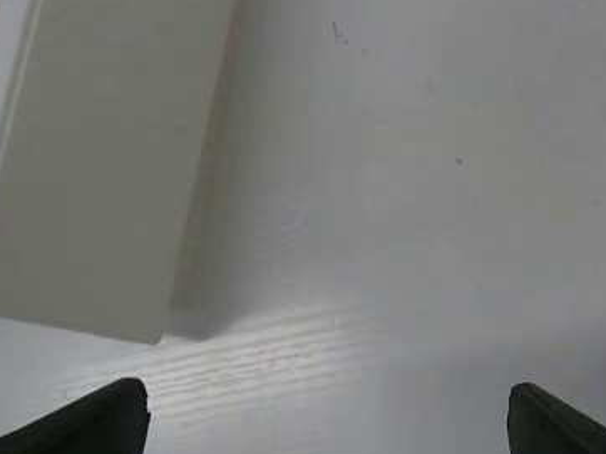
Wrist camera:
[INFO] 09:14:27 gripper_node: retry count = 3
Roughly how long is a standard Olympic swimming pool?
An Olympic swimming pool is 50 metres long.
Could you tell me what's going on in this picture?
A camera looks down on a pale, slightly scuffed surface with a few small dark marks. A flat-faced, pale object with straight edges comes in from the left, and the tips of a gripper show at the bottom corners.
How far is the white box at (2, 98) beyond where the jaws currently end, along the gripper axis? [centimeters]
9.8 centimetres
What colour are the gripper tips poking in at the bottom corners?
The gripper tips are black.
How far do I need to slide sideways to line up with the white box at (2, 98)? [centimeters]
left: 10.2 centimetres
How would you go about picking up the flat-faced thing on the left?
Grip it gently by opposite edges.
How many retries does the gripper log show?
3 retries
